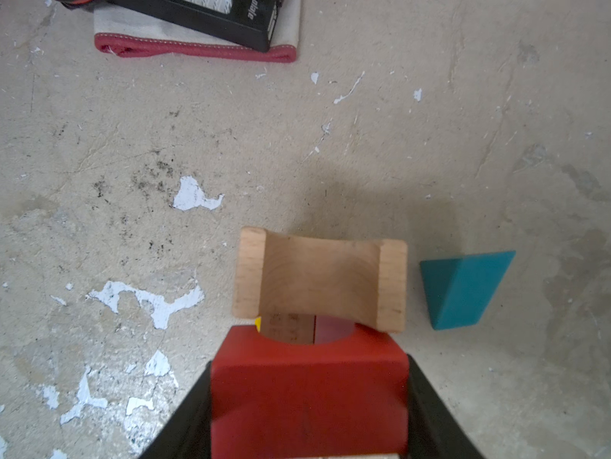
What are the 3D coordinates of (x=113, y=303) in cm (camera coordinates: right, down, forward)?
(-11.7, 4.2, 15.6)

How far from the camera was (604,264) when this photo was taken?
0.17 metres

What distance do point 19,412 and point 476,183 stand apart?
30.9cm

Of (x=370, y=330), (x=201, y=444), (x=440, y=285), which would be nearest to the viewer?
(x=201, y=444)

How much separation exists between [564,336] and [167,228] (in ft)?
0.84

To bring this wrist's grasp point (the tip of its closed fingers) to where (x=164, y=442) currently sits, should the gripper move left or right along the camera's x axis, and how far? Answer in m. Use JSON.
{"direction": "left", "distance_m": 0.034}

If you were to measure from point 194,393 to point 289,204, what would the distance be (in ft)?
0.36

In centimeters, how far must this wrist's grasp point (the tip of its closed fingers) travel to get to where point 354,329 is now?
2.6

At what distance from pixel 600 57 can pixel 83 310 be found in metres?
0.38

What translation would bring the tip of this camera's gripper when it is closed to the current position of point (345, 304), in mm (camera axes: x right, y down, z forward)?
(17, -24, 1)

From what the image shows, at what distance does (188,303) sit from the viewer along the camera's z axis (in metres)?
0.16

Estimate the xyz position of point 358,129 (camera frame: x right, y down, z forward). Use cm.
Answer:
(3.6, -6.3, 17.3)

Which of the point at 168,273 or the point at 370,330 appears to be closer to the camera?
the point at 370,330

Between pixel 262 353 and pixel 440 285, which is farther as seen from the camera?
pixel 440 285

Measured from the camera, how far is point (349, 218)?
16.6cm

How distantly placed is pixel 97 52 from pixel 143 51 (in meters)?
0.03

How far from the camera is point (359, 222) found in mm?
166

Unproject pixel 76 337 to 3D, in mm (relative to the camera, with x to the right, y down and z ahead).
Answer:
(-138, 61, 153)

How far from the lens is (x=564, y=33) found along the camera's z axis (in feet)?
0.61

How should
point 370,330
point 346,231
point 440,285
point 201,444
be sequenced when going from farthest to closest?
1. point 346,231
2. point 440,285
3. point 370,330
4. point 201,444

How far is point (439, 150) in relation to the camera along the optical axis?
0.569 ft

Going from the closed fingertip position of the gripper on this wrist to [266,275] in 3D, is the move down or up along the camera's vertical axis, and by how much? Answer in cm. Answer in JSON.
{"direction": "up", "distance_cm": 3.5}

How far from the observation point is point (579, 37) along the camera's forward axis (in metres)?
0.19

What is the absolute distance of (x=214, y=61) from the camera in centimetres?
17.5

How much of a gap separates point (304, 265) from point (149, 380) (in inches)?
5.05

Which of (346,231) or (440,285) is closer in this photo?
(440,285)

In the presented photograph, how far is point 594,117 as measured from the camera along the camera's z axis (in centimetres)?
18.0
